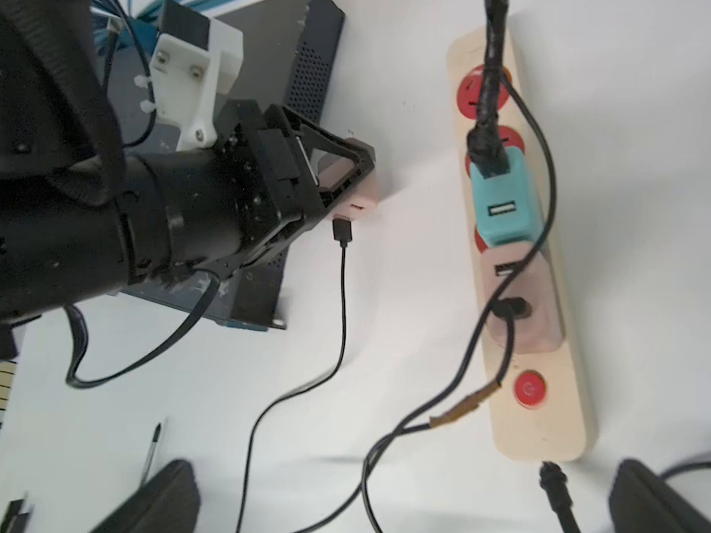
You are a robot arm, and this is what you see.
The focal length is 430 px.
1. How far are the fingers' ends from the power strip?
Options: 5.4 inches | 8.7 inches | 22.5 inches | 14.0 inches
5.4 inches
